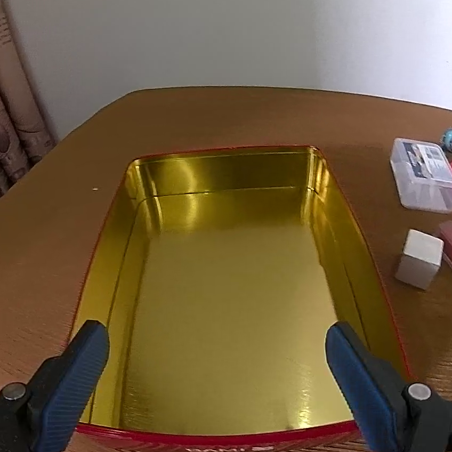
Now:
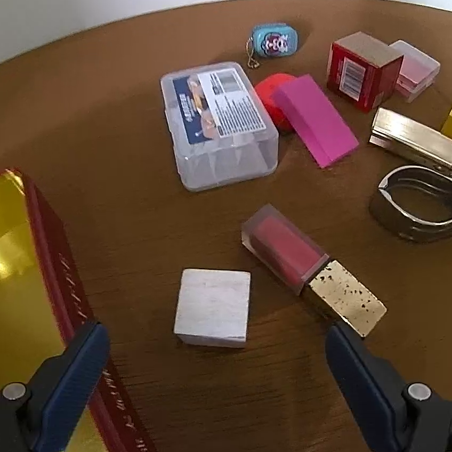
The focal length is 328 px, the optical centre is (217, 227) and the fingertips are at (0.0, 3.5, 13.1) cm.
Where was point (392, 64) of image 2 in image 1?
out of view
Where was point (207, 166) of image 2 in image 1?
[415, 195]
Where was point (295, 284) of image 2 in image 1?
out of view
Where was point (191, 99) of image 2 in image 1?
[414, 155]
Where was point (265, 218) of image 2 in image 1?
[448, 226]
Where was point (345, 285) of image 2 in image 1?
out of view
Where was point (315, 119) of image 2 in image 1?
out of view
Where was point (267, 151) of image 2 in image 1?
[449, 199]
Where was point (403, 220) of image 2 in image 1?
out of view
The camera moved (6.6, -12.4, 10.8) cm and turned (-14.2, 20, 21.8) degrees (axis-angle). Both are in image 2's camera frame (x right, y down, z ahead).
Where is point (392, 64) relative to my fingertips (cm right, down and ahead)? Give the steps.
Same point in image 1: out of view, so can't triangulate
Depth by eye ≈ 20.4 cm
Right of the camera ≈ 13.5 cm
Down from the camera ≈ -12.6 cm
From the fingertips = (right, down, depth) − fingertips = (13.5, -12.6, 20.4) − (0.0, 3.5, 13.1) = (13.5, -16.1, 7.3) cm
Between the fingers? no
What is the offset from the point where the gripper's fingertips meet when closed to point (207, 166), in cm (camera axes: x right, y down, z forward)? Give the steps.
Same point in image 1: (415, 195)
Lens distortion: too large to triangulate
Depth by eye ≈ 19.6 cm
Right of the camera = (x − centre x) × depth / focal length = (207 − 217) × 19.6 / 328 = -0.6 cm
Down from the camera = (y − centre y) × depth / focal length = (166 − 227) × 19.6 / 328 = -3.6 cm
From the fingertips = (right, down, depth) − fingertips = (-0.6, -3.6, 19.6) − (0.0, 3.5, 13.1) = (-0.6, -7.1, 6.5) cm
Between the fingers? no
